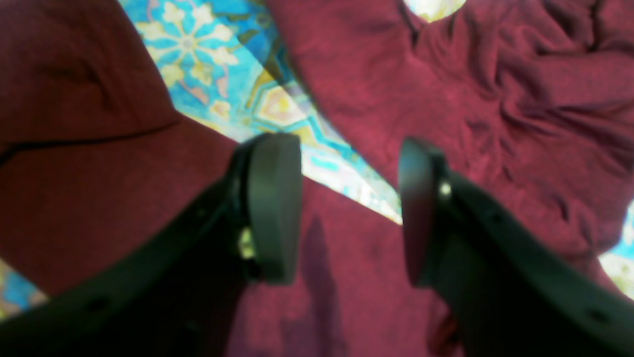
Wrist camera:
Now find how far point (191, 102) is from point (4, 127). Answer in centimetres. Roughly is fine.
Approximately 10 centimetres.

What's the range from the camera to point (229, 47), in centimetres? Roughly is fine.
Around 24 centimetres.

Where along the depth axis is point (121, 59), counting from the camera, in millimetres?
It's about 221 millimetres away.

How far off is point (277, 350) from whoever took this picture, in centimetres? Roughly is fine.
The depth is 21 centimetres.

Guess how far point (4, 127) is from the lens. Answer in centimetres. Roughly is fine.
Roughly 21 centimetres.

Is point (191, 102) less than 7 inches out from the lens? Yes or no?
no

